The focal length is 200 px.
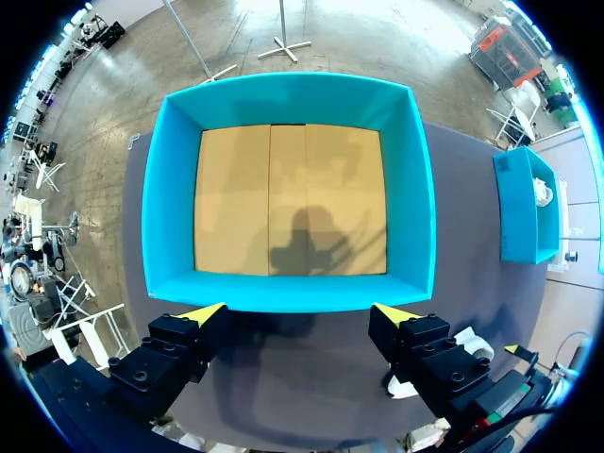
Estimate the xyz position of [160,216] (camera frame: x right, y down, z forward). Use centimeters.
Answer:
(-20.2, -2.1, 23.9)

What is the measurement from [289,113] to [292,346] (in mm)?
432

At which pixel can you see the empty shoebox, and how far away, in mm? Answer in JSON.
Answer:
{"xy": [293, 94], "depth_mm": 251}

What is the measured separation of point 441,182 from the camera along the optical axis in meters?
0.34

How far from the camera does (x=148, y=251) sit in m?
0.21

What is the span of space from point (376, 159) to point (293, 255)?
0.23m

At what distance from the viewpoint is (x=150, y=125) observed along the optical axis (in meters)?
1.02

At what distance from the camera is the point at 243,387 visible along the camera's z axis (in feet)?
1.12

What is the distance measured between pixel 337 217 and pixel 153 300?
0.43 m

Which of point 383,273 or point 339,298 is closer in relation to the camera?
point 339,298

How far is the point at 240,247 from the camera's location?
13.34 inches

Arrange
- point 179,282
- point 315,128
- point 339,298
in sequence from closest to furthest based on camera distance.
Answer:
point 339,298 < point 179,282 < point 315,128

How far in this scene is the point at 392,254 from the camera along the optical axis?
1.056 ft

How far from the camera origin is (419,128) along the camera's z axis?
20.5 cm

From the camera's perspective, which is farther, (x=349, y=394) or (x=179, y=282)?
(x=349, y=394)

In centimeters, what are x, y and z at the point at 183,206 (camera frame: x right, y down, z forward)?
(-20.2, -4.3, 30.2)

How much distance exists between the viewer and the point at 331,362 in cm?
34.4

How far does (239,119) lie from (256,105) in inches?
2.21
